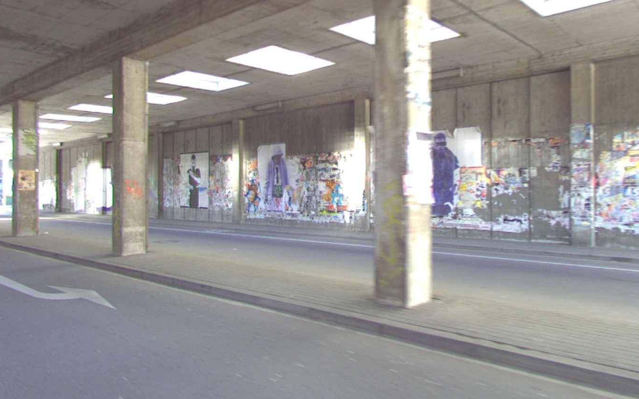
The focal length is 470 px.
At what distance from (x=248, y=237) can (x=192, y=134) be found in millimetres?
9493

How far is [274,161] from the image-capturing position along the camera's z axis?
1956 cm

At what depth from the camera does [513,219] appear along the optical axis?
41.7 feet

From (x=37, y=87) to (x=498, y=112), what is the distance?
12964 mm

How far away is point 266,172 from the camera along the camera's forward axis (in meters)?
19.9

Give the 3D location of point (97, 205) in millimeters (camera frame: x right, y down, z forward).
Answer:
(-14385, 321, 31790)

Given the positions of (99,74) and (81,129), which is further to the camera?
(81,129)

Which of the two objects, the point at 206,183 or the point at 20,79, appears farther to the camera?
the point at 206,183

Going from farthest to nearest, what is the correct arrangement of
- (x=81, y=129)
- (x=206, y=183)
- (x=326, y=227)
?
(x=81, y=129), (x=206, y=183), (x=326, y=227)

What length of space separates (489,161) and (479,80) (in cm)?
226

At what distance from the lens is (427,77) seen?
5.39m

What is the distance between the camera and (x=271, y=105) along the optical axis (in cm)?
1906

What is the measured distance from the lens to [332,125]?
17.3m

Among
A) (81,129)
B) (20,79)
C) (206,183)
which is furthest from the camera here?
(81,129)

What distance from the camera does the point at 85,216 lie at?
108 ft

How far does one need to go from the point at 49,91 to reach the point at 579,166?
46.4ft

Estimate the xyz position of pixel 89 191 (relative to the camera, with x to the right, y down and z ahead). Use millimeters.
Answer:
(-15418, -565, 32764)

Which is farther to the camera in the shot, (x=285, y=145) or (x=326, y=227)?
(x=285, y=145)

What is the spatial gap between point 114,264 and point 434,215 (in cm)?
651

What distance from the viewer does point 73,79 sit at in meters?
12.1

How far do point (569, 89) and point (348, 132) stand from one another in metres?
7.47

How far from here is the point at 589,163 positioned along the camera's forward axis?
36.4 feet

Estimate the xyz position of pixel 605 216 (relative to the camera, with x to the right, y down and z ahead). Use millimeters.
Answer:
(6985, 409, 11065)
